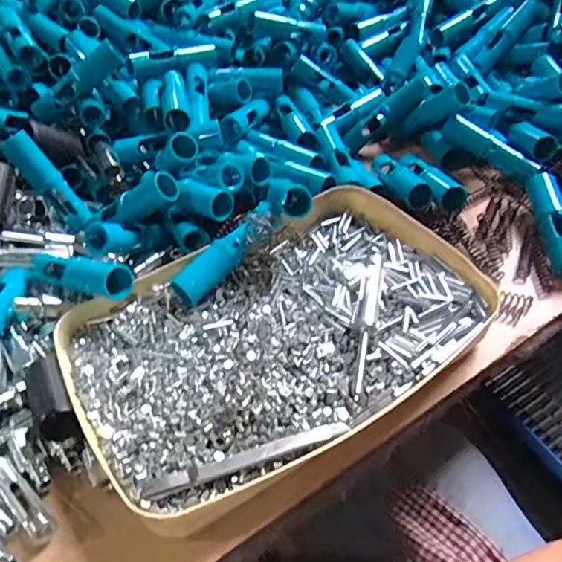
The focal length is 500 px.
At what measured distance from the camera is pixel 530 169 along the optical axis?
0.566 metres

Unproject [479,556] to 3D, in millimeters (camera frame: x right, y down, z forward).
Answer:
(175, 244, 439)

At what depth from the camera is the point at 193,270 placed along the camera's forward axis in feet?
1.415

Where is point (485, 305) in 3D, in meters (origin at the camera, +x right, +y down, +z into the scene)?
(0.170, 0.020, 0.414)

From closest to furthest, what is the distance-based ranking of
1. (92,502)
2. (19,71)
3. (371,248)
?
(92,502) → (371,248) → (19,71)

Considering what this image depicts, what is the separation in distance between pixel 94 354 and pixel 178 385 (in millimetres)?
88

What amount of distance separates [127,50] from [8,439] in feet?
1.792

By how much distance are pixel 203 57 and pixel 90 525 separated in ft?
1.863

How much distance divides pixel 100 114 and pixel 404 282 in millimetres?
398

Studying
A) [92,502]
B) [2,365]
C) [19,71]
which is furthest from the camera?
[19,71]

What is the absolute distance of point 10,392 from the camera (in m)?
0.398

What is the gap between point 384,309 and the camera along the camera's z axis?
41.9cm

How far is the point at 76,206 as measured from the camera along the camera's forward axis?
21.16 inches

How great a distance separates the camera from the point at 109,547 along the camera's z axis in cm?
33.9

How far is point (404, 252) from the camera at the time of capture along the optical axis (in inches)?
18.79

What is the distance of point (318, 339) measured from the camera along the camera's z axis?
15.86 inches

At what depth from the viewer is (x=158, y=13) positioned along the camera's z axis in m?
0.720

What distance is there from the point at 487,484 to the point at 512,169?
1.148 feet

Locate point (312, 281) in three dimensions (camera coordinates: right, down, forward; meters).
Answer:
(0.029, 0.000, 0.461)

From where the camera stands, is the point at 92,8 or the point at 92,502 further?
the point at 92,8

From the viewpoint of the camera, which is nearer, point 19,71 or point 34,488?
point 34,488

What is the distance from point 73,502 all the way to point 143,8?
664mm

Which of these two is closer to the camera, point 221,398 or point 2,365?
point 221,398
